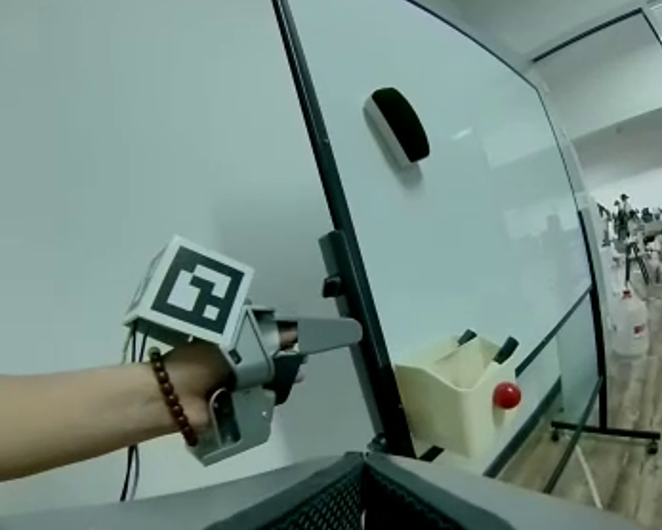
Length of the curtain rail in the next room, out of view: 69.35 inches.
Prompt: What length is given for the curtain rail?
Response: The curtain rail is given as 69.35 inches long.

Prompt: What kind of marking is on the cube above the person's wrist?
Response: A black and white square-patterned marker

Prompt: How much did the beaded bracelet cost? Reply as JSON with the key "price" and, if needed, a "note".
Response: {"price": null, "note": "The photo can't show what the bracelet cost."}

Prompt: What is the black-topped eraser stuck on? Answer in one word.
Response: Whiteboard

Prompt: From the camera's point of view, which is nearer: the whiteboard at (485,252) or the spot at pixel (277,330)?
Response: Should be the spot at pixel (277,330).

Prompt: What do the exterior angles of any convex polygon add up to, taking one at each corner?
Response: 360 degrees

